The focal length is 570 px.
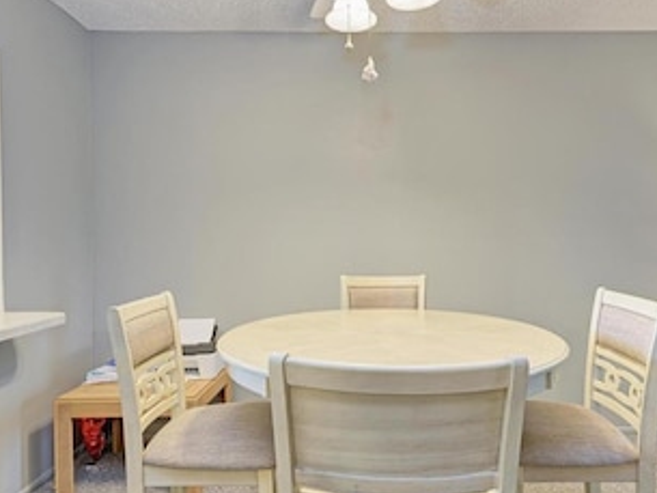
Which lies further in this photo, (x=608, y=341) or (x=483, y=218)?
(x=483, y=218)

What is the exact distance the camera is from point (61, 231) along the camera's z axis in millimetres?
2990

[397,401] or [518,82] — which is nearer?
[397,401]

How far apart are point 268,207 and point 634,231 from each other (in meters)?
2.11

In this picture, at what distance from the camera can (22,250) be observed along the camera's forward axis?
8.64ft

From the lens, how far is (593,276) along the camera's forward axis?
10.5 ft

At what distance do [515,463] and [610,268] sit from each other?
262 cm

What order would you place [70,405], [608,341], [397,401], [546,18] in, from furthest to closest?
1. [546,18]
2. [70,405]
3. [608,341]
4. [397,401]

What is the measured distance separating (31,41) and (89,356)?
1.67 metres

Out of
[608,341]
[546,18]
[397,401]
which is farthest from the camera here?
[546,18]

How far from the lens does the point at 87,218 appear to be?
328 centimetres

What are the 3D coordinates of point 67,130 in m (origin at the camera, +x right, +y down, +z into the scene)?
(-1.34, -0.60, 3.04)

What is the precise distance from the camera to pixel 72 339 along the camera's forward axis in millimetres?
3095

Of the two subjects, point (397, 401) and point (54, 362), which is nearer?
point (397, 401)

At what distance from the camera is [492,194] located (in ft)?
10.7

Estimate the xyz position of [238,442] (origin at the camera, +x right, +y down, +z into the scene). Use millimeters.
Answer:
(-240, 532, 1578)

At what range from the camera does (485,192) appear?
10.7 ft

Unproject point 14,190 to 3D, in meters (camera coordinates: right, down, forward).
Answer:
(-1.36, -0.25, 2.56)

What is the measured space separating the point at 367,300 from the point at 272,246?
951 millimetres

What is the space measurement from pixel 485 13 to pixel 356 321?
190 centimetres

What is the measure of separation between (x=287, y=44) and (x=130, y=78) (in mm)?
916

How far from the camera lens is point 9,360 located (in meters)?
2.50

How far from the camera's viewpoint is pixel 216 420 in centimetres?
172
